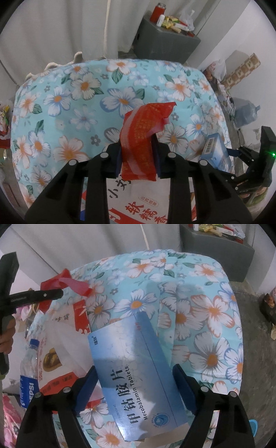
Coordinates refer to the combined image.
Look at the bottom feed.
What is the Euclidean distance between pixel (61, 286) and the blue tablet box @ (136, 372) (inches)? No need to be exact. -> Roughly 7in.
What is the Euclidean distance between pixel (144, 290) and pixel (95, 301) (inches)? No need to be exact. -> Roughly 4in.
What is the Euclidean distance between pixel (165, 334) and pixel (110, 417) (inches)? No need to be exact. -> Roughly 5in.
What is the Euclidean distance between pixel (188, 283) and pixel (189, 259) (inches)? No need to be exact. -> Roughly 4in.
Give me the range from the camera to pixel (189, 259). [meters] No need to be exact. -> Roughly 0.19m.
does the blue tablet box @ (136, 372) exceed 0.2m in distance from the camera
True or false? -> False.
